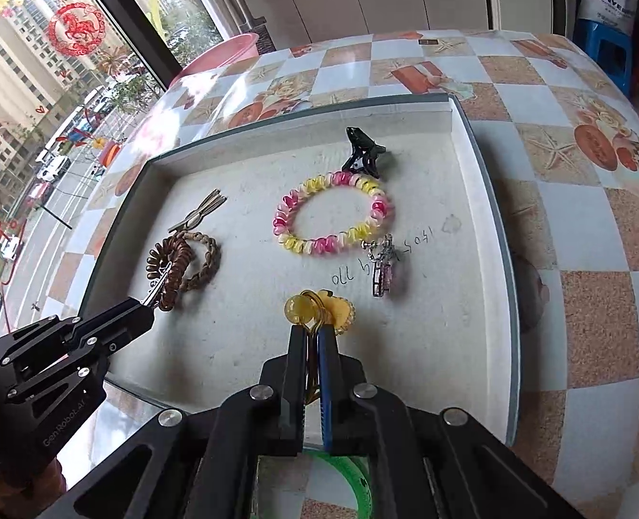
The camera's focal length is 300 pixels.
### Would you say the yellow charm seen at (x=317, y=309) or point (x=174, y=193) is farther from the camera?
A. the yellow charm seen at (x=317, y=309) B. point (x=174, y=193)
B. point (x=174, y=193)

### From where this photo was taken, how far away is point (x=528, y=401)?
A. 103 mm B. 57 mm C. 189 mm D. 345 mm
A. 103 mm

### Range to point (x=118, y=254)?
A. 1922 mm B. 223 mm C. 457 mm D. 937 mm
B. 223 mm

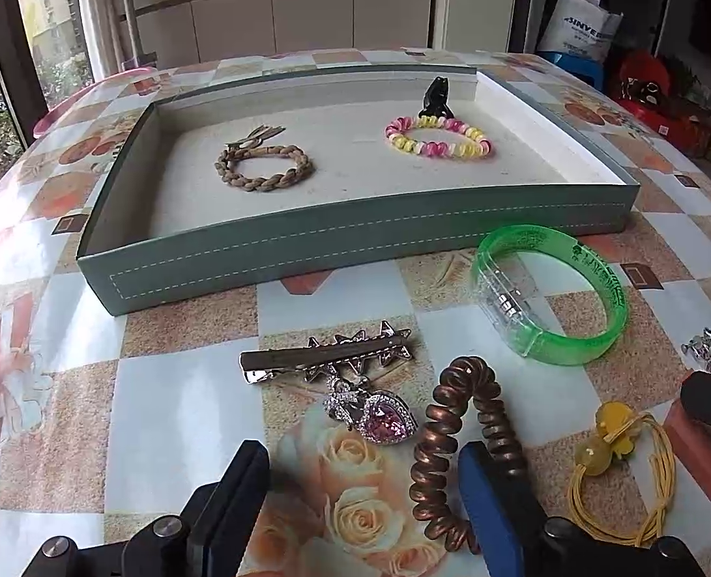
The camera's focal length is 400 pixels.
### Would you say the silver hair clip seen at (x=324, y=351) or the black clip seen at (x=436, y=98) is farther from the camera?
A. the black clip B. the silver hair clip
A. the black clip

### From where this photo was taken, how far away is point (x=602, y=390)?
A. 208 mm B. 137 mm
B. 137 mm

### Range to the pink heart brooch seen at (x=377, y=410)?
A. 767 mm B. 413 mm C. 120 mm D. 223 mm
C. 120 mm

